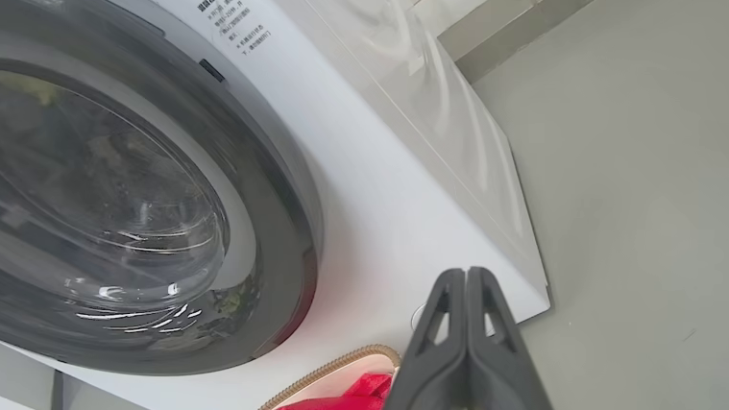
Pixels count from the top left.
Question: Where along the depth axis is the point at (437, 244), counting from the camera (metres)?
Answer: 0.46 metres

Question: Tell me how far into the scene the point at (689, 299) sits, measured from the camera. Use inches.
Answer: 16 inches

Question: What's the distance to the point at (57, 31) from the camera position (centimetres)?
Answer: 33 centimetres

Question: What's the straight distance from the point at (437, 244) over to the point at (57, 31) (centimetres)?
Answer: 33 centimetres

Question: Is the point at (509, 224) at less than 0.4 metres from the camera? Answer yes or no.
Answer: no

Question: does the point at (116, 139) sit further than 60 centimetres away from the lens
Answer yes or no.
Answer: no

